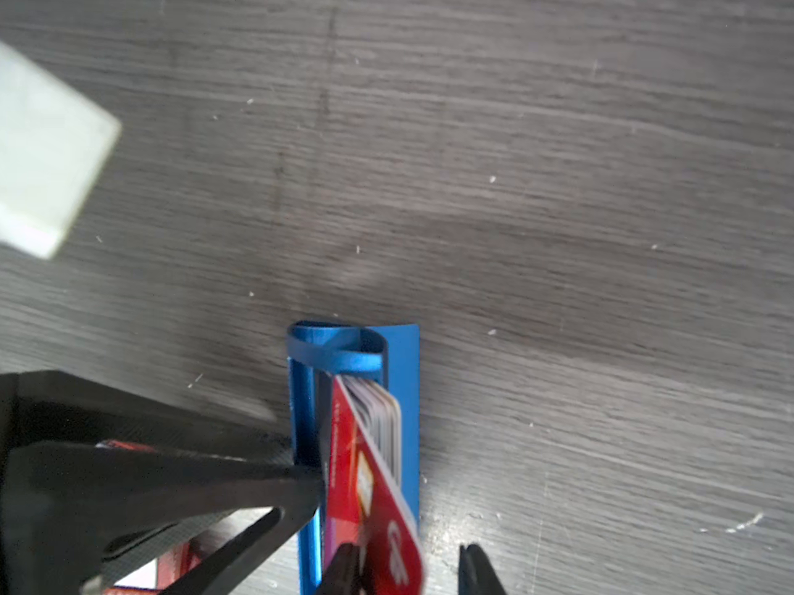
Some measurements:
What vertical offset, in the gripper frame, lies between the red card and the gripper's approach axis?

6 millimeters up relative to the gripper axis.

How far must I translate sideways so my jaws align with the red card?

11 millimeters to the left, roughly.

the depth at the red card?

The red card sits about 98 millimeters away.

